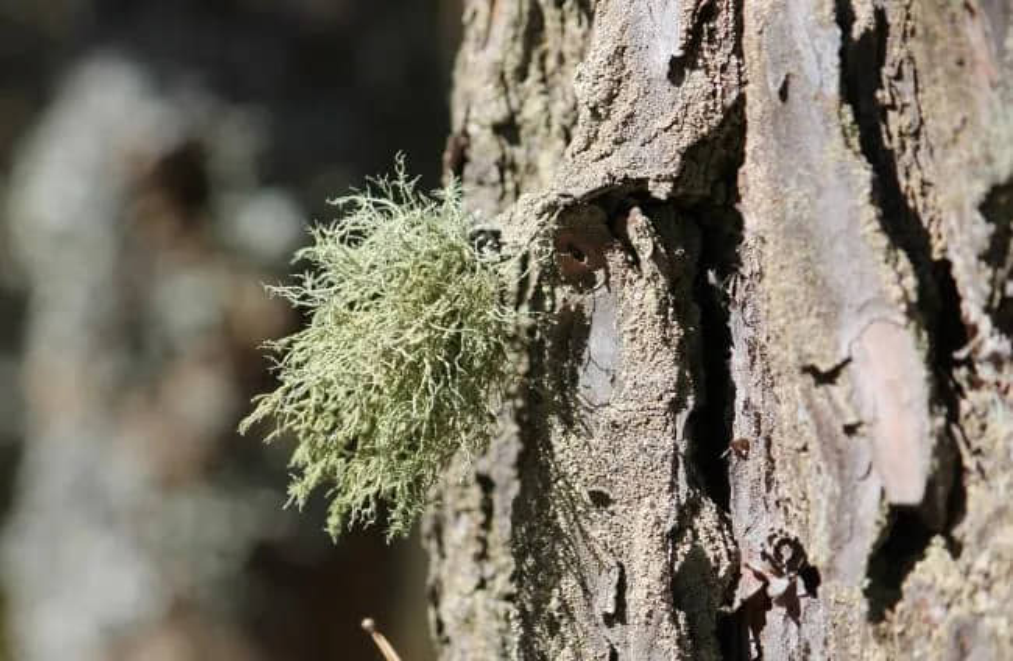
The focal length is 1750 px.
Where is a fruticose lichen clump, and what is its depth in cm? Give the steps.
Position in the image: (390, 353)
Endpoints: (337, 533), (424, 194)
Apparent size = sqrt((424 - 337)^2 + (533 - 194)^2) = 350 px
Real size ≈ 5.8 cm
Depth = focal length * real size / apparent size = 1750 * 5.8 / 350 = 29.0 cm
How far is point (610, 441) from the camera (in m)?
0.289
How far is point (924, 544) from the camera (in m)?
0.254
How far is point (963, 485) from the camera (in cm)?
25.1
